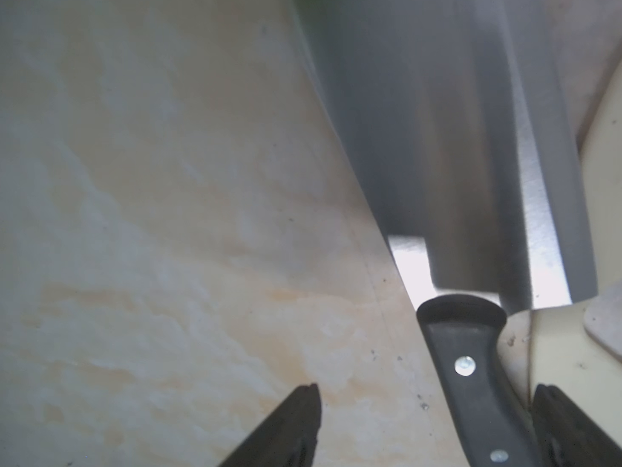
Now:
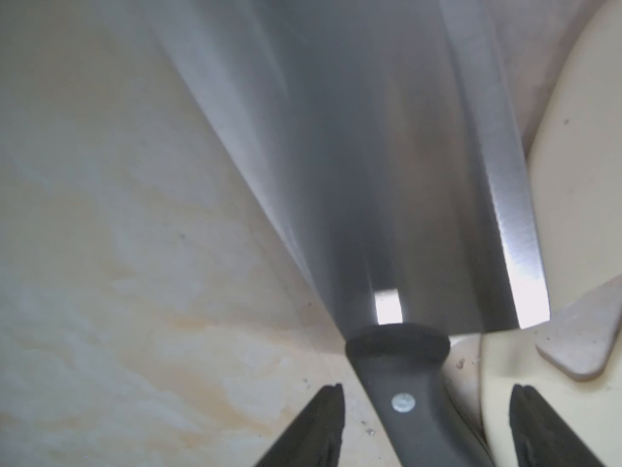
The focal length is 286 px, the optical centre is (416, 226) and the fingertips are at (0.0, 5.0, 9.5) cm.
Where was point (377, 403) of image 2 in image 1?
[441, 366]
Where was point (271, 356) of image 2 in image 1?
[346, 327]
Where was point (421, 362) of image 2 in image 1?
[483, 327]
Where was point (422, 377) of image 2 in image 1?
[482, 342]
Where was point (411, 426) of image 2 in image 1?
[471, 389]
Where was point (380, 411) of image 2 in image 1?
[443, 375]
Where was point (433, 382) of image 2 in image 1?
[491, 349]
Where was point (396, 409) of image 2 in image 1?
[458, 372]
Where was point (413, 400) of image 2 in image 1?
[473, 363]
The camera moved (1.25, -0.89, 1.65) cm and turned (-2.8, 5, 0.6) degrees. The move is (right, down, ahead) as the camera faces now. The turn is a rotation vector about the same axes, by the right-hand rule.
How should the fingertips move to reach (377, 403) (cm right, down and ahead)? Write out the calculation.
Match in image 1: (441, 366)
Lens distortion: small
With the camera's turn undone = (441, 366) rotated by (2.8, -5, -0.6) degrees = (417, 348)
Shift in y = 348 - 403 = -55 px
Pixels from centre = 348 - 226 = 122 px
Depth = (focal length * move down - pixels from centre * move ahead) / shift = (286 * (-0.89) - 122 * 1.65) / (-55) = (-254.54 - 201.3) / (-55) = -455.84 / (-55) = 8.3 cm
Right of the camera: about -1.1 cm
Down from the camera: about 4.8 cm
Offset = (right, down, depth) - fingertips = (-1.1, 4.8, 8.3) - (0.0, 5.0, 9.5) = (-1.1, -0.2, -1.2) cm
Would closing now pinch that exact spot? yes
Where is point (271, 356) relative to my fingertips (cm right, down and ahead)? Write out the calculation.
Match in image 1: (346, 327)
Lens distortion: small
With the camera's turn undone = (346, 327) rotated by (2.8, -5, -0.6) degrees = (321, 315)
Shift in x = 321 - 271 = 50 px
Pixels from centre = 321 - 416 = -95 px
Depth = (focal length * move right - pixels from centre * move ahead) / shift = (286 * 1.25 - (-95) * 1.65) / 50 = (357.5 - (-156.75)) / 50 = 514.25 / 50 = 10.3 cm
Right of the camera: about -5.2 cm
Down from the camera: about 4.4 cm
Offset = (right, down, depth) - fingertips = (-5.2, 4.4, 10.3) - (0.0, 5.0, 9.5) = (-5.2, -0.6, 0.8) cm
Would closing now pinch that exact spot? no
